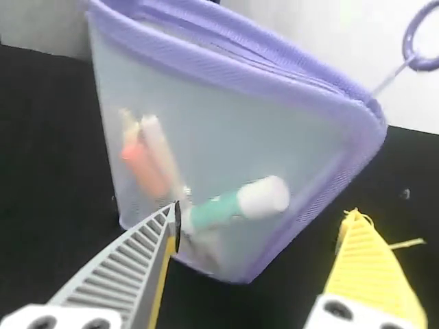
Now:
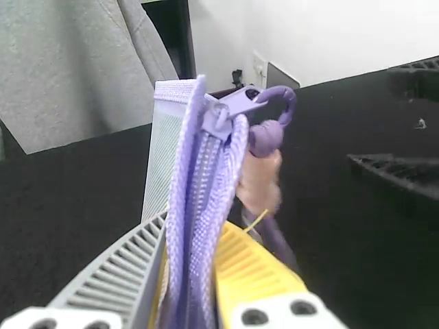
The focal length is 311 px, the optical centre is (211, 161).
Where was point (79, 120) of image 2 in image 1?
[75, 28]
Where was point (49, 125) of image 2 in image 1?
[38, 19]
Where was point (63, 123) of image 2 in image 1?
[55, 23]
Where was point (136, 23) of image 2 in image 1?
out of view
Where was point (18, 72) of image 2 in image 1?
out of view
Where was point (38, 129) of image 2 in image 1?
[24, 18]
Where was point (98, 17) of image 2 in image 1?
out of view
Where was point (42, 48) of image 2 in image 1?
out of view
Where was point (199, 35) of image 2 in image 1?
out of view
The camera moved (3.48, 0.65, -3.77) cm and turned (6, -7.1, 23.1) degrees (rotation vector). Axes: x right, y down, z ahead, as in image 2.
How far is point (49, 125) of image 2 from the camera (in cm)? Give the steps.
In image 1: (38, 19)
Lens distortion: small
With the camera's turn undone = (38, 19) rotated by (-6, 7.1, -23.1) degrees = (58, 127)
Disparity in x = 58 − 49 = 9 px, too small to triangulate
Depth by eye ≈ 59.1 cm
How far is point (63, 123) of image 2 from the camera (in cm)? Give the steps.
In image 1: (55, 23)
Lens distortion: small
With the camera's turn undone = (55, 23) rotated by (-6, 7.1, -23.1) degrees = (72, 124)
Disparity in x = 72 − 63 = 9 px, too small to triangulate
Depth by eye ≈ 59.7 cm
